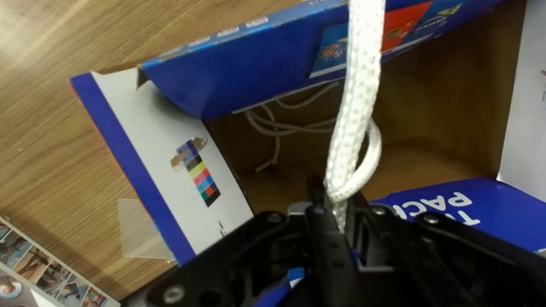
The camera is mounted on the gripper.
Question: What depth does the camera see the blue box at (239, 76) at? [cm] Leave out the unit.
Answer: 16.2

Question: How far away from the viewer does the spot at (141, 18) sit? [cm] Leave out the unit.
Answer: 34.0

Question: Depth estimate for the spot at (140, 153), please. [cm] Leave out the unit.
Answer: 16.0

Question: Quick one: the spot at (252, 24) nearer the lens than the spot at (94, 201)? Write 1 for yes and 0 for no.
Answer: 1

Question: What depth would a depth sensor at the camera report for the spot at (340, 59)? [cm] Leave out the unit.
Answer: 17.8

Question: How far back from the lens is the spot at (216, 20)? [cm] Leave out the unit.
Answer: 34.4

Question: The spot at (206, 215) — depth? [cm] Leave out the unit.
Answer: 19.0

